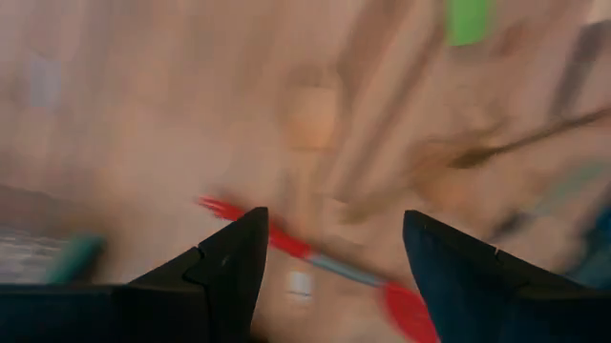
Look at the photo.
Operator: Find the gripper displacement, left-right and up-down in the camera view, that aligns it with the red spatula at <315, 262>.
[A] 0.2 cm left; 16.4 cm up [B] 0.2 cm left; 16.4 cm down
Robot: [B] 0.2 cm left; 16.4 cm down
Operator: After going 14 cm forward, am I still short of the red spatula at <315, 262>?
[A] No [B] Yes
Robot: [B] Yes
